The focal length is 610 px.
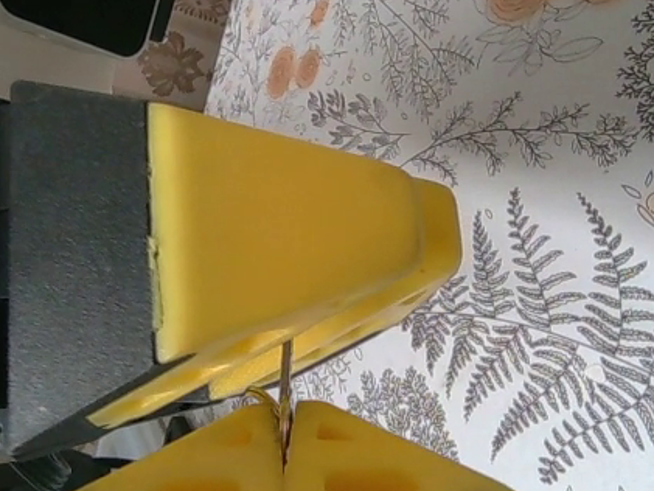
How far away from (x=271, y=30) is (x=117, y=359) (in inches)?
16.77

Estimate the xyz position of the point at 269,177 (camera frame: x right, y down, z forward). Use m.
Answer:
(-0.008, -0.009, 0.079)

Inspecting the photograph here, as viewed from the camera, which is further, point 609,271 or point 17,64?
point 609,271

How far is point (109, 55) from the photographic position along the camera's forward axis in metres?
0.141

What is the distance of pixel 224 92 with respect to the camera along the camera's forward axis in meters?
0.523

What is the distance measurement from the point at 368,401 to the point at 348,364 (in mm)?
24

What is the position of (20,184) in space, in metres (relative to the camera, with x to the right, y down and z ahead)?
(-0.047, -0.009, 0.089)

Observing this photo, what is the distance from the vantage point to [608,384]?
0.668 feet

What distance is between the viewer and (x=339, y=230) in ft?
0.267

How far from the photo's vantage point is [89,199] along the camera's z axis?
3.22 inches

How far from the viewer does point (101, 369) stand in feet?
0.258

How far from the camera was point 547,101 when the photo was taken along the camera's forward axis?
9.32 inches

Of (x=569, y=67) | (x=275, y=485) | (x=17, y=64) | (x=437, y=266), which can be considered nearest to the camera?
(x=275, y=485)

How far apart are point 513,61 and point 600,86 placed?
44mm

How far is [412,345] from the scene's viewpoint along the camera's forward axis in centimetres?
28.2

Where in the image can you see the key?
(281,396)

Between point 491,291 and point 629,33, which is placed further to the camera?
point 491,291

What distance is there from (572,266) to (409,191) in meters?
0.153
